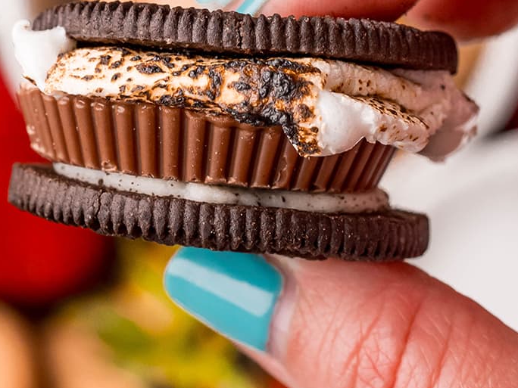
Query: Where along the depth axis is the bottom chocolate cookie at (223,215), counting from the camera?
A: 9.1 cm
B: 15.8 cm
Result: B
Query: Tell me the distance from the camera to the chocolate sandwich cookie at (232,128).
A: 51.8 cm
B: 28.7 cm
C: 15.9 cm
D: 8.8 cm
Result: C
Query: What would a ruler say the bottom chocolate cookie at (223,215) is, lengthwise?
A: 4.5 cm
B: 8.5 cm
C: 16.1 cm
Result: A
